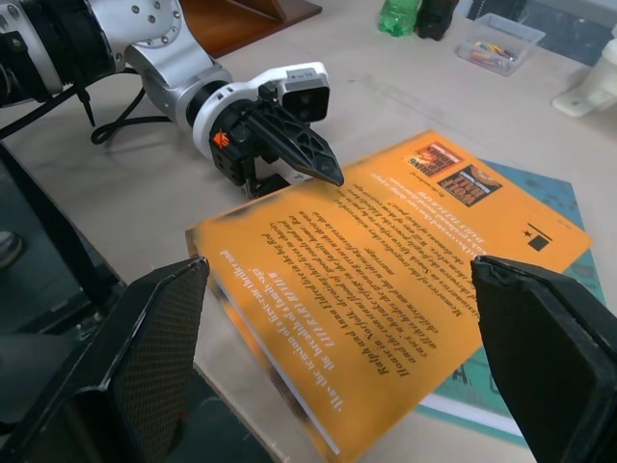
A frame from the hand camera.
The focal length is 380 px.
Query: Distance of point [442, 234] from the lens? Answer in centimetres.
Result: 25.7
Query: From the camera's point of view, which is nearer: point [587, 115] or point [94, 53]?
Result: point [94, 53]
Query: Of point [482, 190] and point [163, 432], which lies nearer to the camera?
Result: point [163, 432]
